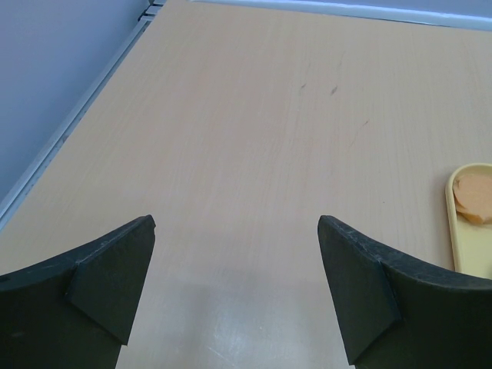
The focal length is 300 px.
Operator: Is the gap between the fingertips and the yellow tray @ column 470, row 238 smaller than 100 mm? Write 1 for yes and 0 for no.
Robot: 0
